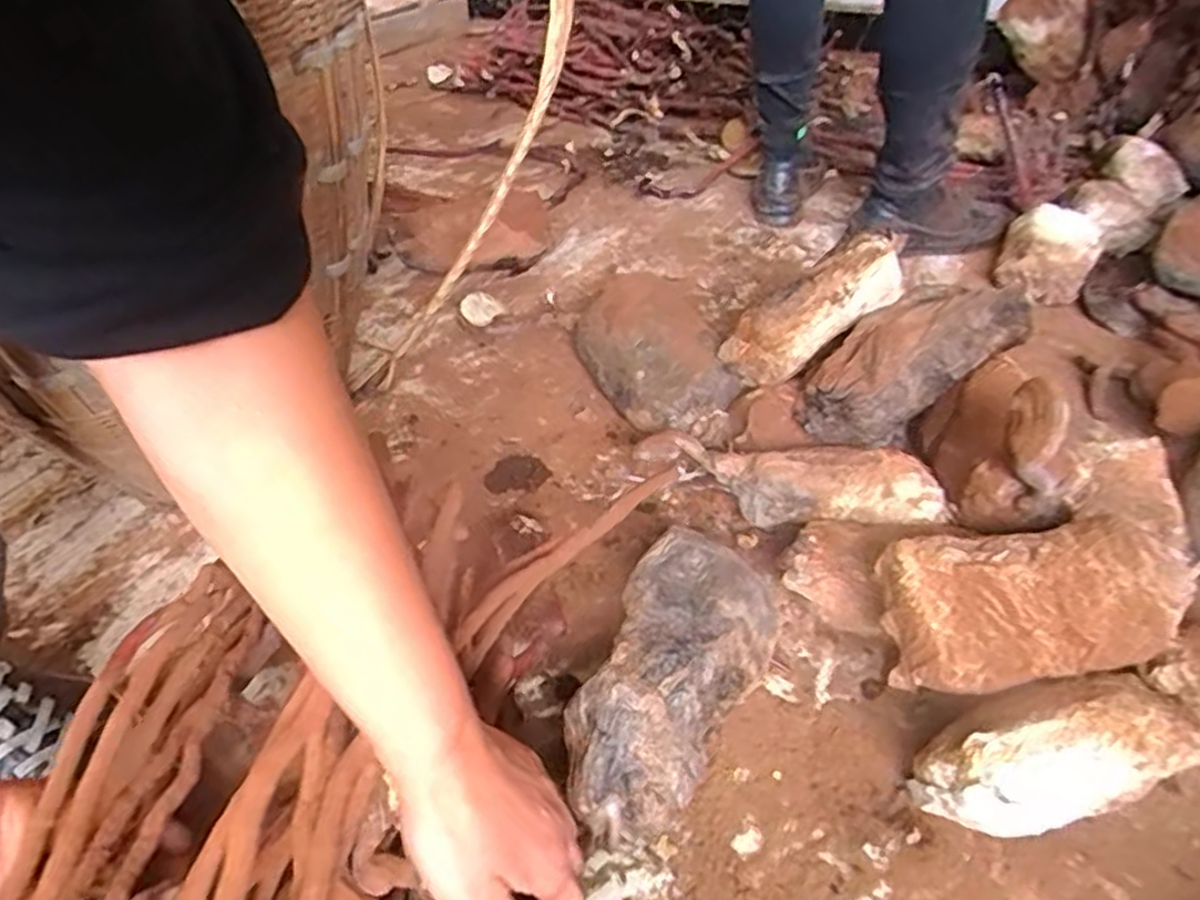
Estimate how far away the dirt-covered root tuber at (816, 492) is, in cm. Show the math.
Edges: (724, 489), (939, 484)
True size ~ 17.6 cm
Size in pixels = sqrt((939 - 724)**2 + (489 - 484)**2) = 215 px
Focal length ~ 760 px
Depth = focal length * true size / size in pixels = 760 * 17.6 / 215 = 62.2 cm
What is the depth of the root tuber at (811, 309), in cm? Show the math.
Edges: (726, 367), (904, 238)
True size ~ 19.9 cm
Size in pixels = sqrt((904 - 726)**2 + (367 - 238)**2) = 220 px
Depth = focal length * true size / size in pixels = 760 * 19.9 / 220 = 68.7 cm
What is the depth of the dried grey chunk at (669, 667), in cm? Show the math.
Edges: (735, 550), (594, 842)
True size ~ 20.9 cm
Size in pixels = sqrt((735 - 594)**2 + (842 - 550)**2) = 324 px
Depth = focal length * true size / size in pixels = 760 * 20.9 / 324 = 49.0 cm
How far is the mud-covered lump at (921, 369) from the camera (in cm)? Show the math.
Edges: (821, 443), (1014, 289)
True size ~ 21.1 cm
Size in pixels = sqrt((1014 - 821)**2 + (443 - 289)**2) = 247 px
Depth = focal length * true size / size in pixels = 760 * 21.1 / 247 = 64.9 cm
